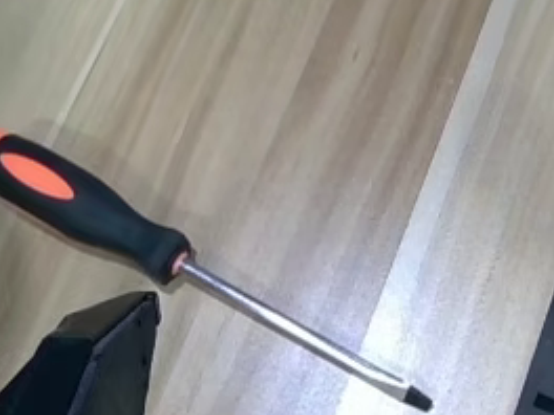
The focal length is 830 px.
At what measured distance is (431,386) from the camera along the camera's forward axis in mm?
256

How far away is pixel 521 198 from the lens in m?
0.274

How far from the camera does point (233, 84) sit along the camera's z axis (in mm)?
310

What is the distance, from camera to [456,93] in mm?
292

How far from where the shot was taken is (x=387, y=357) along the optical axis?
0.263 metres

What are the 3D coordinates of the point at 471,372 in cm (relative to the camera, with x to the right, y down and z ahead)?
(6.1, 5.2, 25.5)

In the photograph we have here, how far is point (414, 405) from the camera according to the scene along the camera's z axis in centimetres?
25.5

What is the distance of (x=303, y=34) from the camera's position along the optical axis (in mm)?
313

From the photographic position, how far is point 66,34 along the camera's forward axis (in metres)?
0.331

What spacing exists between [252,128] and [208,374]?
3.52 inches

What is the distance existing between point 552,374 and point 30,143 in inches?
24.70

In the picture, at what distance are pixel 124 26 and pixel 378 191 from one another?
0.395 ft

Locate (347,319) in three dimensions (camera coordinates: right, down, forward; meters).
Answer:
(0.023, 0.037, 0.270)

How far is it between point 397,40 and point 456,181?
0.194 feet

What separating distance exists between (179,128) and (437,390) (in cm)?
13.2

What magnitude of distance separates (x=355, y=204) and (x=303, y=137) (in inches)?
1.27

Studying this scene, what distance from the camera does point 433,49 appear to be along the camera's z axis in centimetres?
30.1

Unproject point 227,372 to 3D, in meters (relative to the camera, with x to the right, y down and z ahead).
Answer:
(-0.016, 0.054, 0.271)
